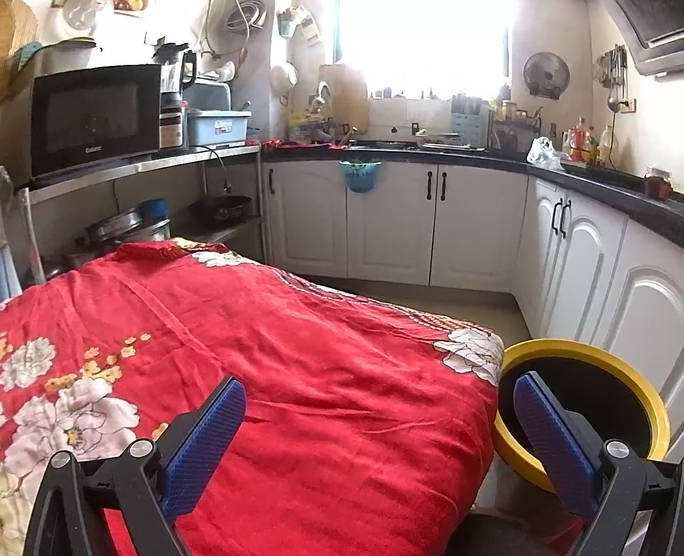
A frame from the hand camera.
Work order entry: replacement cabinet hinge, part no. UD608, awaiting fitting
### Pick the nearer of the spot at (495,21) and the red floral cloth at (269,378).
The red floral cloth at (269,378)

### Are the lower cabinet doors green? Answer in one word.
No

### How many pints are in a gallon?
There are 8 pints in a gallon.

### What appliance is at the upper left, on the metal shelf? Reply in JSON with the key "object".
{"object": "microwave"}

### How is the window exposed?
Overexposed, blown out white

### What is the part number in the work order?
UD608

